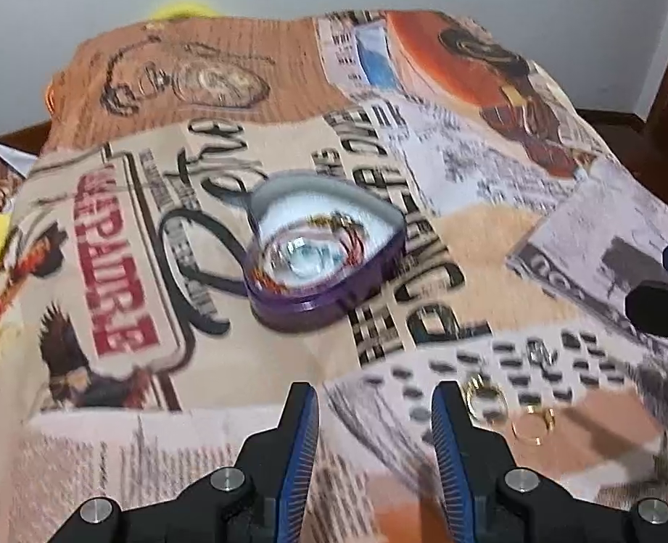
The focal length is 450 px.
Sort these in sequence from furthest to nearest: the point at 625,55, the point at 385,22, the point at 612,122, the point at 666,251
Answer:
the point at 612,122 > the point at 625,55 > the point at 385,22 > the point at 666,251

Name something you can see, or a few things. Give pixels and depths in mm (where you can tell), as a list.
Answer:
- purple heart-shaped jewelry box [318, 259]: 260 mm
- printed bedspread [202, 469]

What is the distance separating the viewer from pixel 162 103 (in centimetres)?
48.2

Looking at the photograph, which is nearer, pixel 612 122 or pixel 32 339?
pixel 32 339

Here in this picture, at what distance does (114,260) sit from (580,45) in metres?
1.967

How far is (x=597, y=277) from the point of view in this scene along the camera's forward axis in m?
0.276

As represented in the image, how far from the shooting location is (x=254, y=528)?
0.228 ft

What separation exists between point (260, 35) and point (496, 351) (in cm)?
66.0

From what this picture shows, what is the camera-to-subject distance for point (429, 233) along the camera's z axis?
29.3 cm

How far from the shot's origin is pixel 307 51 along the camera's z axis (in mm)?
672

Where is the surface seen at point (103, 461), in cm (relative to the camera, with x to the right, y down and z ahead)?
(-11.3, 8.9, 17.9)

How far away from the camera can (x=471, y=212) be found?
0.293 m

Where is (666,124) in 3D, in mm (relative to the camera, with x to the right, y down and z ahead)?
(1586, -737, 1625)

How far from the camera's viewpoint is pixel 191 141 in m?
0.408

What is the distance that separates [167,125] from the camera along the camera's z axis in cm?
44.4

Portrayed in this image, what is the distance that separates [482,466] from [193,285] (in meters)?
0.232

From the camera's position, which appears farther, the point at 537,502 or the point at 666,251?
the point at 666,251

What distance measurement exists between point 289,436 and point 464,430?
0.040 meters
